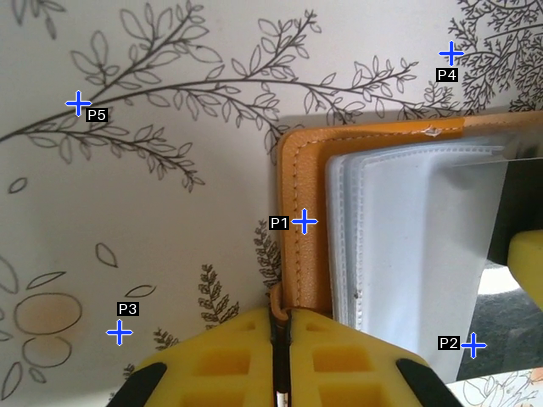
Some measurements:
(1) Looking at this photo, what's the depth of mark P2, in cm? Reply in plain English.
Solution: About 12.4 centimetres.
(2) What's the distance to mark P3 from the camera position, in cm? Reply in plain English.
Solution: Looks like 8.1 centimetres.
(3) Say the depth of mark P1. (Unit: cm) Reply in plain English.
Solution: 8.7 centimetres or so.
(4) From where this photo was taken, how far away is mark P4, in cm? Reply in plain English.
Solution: 9.3 centimetres, roughly.
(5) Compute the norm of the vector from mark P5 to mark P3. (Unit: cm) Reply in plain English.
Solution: Best guess: 5.4 centimetres.
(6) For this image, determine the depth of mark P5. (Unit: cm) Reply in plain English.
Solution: Approximately 6.4 centimetres.
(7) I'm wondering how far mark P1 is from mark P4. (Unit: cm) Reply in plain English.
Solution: 6.4 centimetres
